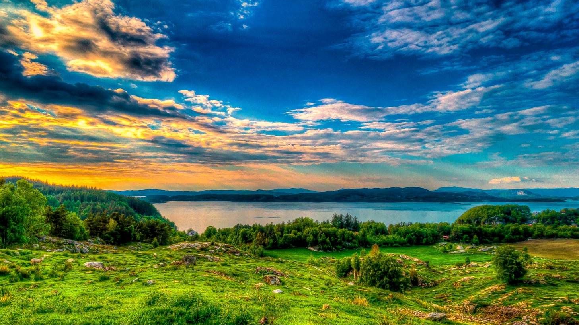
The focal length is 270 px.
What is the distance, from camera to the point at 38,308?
385 inches

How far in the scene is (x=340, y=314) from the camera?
15.8m

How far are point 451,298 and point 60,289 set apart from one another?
43080 millimetres

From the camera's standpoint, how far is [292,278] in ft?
111

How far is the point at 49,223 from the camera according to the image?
50879 millimetres

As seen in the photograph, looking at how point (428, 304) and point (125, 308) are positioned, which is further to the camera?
point (428, 304)

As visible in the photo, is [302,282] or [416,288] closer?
[302,282]

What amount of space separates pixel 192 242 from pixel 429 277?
175ft

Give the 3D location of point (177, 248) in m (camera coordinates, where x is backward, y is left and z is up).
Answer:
(-55.85, 25.27, -19.25)

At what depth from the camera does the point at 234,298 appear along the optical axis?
47.7 feet

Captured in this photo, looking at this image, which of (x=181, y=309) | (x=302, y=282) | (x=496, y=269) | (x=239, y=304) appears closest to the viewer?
(x=181, y=309)

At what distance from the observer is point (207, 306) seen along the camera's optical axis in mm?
11361

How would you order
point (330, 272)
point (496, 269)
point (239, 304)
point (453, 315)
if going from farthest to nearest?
point (330, 272), point (496, 269), point (453, 315), point (239, 304)

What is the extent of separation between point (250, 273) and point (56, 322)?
80.8 ft

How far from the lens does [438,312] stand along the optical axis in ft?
66.2

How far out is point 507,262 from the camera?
3938cm

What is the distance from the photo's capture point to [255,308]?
13.2 metres

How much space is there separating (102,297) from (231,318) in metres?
7.43

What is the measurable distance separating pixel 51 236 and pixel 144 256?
44500mm

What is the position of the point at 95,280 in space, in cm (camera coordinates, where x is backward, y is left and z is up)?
(-1687, 1385, -842)

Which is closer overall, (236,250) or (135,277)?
(135,277)

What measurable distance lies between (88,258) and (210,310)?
2739 centimetres

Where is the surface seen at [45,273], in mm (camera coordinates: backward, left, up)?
(-17490, 18625, -8515)
